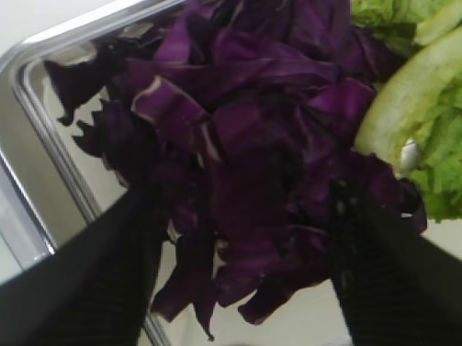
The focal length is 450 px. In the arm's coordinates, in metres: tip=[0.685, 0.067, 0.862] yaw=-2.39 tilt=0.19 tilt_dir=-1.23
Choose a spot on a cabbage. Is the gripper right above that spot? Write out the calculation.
Cabbage: at (250, 112)
Where the gripper would land: (238, 179)
Offset right in the picture ≈ 0.003 m
Offset up in the picture ≈ 0.023 m
Picture right, in the arm's axes = (cos(yaw), sin(yaw)) = (cos(-2.39), sin(-2.39)) = (-0.731, -0.683)
Picture up, in the arm's axes = (-sin(yaw), cos(yaw)) = (0.683, -0.731)
Move = offset right × picture right + offset up × picture up = 0.003 × (-0.731, -0.683) + 0.023 × (0.683, -0.731) = (0.014, -0.019) m
Target = tip + move = (0.685, 0.067) + (0.014, -0.019) = (0.699, 0.048) m
Distance to move = √(0.014² + (-0.019)²) = 0.024 m
Lined up (within 0.02 m)? 0.024 ≥ 0.02, so no
